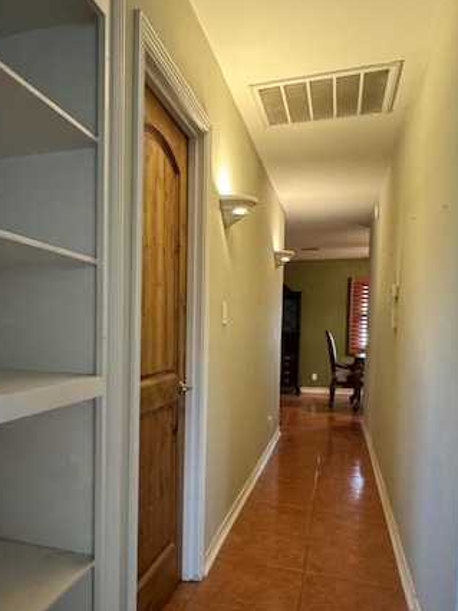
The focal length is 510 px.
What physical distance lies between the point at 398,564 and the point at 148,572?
4.59 ft

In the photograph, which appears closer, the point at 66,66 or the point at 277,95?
the point at 66,66

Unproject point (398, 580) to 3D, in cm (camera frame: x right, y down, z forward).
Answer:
(79, 133, 249)

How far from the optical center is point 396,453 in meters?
3.20

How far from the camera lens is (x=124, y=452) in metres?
1.48

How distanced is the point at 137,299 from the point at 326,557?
193 cm

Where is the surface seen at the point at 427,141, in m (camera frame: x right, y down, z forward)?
(0.88, -0.74, 2.66)

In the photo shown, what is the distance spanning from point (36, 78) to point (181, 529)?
1952 millimetres

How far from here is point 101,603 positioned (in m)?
1.28

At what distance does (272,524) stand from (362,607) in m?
0.94

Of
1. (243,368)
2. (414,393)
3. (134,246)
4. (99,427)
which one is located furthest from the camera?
(243,368)

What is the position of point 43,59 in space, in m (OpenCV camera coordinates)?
(-0.51, -0.66, 1.38)

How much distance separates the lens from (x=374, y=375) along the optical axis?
17.1 feet

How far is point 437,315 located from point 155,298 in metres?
1.11

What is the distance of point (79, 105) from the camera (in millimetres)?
1349

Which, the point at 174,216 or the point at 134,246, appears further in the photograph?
the point at 174,216

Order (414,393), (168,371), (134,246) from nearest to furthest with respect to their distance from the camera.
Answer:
(134,246) → (168,371) → (414,393)

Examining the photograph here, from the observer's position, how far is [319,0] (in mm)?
2235

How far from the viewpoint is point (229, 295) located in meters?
3.02

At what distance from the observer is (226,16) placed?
91.0 inches

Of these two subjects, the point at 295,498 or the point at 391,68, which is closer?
the point at 391,68

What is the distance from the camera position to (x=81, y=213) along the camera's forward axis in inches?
52.7

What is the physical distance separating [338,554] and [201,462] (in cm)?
100
